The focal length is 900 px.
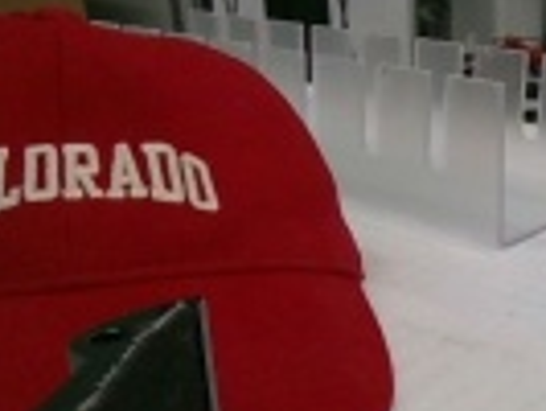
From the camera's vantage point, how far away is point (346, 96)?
1.306 feet

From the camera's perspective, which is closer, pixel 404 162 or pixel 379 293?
pixel 379 293

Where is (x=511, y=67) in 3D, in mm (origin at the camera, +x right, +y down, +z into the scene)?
(107, -63, 400)

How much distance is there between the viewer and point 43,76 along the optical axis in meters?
0.28

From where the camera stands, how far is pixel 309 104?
420 millimetres

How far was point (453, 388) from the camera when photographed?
0.25 metres

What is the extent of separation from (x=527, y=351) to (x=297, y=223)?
3.17 inches

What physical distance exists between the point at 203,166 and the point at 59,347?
6.9cm

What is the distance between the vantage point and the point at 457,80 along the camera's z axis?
0.34 m

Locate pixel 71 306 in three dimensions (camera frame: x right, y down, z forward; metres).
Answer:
(-0.048, 0.026, 0.240)

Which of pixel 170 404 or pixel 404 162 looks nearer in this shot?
pixel 170 404

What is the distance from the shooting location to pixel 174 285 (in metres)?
0.25

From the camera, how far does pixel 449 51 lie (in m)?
0.43

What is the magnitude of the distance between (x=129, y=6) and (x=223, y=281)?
2.33 meters

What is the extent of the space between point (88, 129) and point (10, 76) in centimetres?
2.8

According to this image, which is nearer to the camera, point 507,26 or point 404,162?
point 404,162

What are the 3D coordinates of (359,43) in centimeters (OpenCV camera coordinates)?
(4.6, -8.3, 47.6)

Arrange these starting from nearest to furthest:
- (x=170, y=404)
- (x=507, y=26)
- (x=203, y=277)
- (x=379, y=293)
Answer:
(x=170, y=404), (x=203, y=277), (x=379, y=293), (x=507, y=26)

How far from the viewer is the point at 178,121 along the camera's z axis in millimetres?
276

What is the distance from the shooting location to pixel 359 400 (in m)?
0.23

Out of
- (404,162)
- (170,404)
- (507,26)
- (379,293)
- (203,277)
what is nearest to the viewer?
(170,404)

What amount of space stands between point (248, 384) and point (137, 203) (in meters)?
0.06

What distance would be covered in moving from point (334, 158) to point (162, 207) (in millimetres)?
172
